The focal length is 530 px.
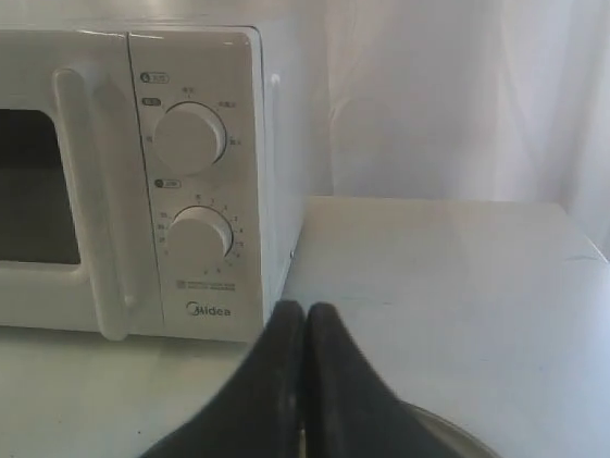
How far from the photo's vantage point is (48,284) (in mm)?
441

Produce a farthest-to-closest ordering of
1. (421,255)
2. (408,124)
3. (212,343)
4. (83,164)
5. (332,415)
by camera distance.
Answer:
(408,124)
(421,255)
(212,343)
(83,164)
(332,415)

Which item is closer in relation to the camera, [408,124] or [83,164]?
[83,164]

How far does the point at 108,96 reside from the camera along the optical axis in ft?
1.169

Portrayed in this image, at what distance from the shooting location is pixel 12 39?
1.152 ft

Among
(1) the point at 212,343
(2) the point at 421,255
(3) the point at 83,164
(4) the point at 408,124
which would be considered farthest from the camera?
(4) the point at 408,124

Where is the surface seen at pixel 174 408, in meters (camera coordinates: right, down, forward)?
(-0.096, 0.132, 0.405)

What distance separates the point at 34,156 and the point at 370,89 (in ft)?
1.843

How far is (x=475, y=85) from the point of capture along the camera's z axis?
81.7 centimetres

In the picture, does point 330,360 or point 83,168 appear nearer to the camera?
point 330,360

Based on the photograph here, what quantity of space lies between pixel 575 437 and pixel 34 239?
0.432 metres

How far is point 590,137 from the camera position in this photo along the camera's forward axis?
0.823m

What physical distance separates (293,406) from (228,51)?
300 millimetres

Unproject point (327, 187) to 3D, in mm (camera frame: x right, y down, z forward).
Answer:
(39, -71, 913)

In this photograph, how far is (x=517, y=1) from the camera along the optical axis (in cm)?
75.8

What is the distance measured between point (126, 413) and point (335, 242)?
343mm

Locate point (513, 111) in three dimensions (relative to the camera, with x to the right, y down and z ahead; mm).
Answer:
(323, -182, 827)

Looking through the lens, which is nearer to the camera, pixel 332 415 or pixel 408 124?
pixel 332 415

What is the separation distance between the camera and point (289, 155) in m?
0.534

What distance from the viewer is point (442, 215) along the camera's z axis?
0.757 m

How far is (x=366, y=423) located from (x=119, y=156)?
33.7 cm

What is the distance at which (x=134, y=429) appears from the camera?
387mm

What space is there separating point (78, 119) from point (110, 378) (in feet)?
0.690
